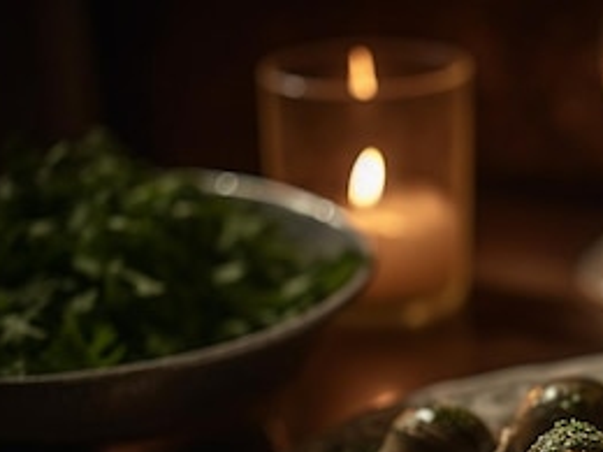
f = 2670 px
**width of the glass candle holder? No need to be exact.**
72 mm

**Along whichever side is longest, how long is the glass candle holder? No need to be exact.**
101 mm

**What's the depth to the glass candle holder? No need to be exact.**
901 mm

